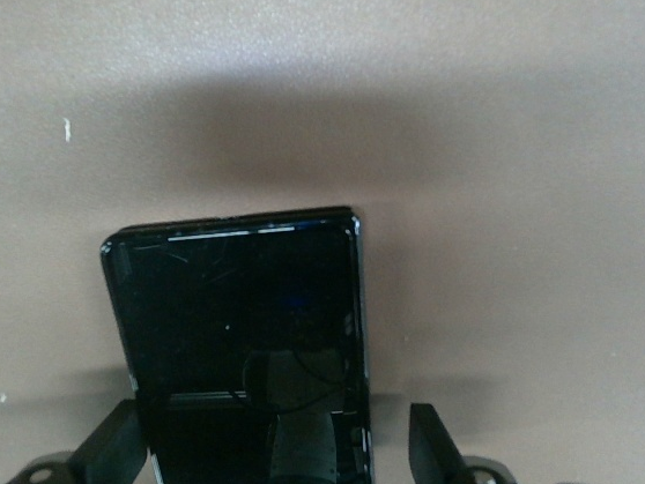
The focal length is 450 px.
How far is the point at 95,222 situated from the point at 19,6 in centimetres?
5.6

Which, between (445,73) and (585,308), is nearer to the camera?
(445,73)

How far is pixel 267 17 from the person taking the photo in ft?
0.367

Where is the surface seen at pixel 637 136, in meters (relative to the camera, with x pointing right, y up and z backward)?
(0.087, 0.029, -0.126)

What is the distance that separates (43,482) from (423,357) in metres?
0.109

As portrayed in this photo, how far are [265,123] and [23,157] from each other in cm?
6.7

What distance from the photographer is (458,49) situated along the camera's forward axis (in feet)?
0.382

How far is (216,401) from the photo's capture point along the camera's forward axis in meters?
0.136

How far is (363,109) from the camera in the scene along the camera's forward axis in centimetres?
12.0

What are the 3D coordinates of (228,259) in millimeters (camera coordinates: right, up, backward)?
(-26, -5, -123)

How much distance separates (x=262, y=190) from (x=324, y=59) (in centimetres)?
3.8

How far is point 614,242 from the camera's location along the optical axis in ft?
0.445

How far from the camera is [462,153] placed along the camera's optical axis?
4.92 inches

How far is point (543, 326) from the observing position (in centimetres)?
14.4

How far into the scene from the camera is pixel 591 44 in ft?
0.386

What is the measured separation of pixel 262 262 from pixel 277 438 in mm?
59

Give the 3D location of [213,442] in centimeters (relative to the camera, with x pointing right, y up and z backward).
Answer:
(-3.5, -6.4, -14.0)

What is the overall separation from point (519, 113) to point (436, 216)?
1.38 inches

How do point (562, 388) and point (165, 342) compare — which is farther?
point (562, 388)

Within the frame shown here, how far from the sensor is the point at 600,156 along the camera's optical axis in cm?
12.7
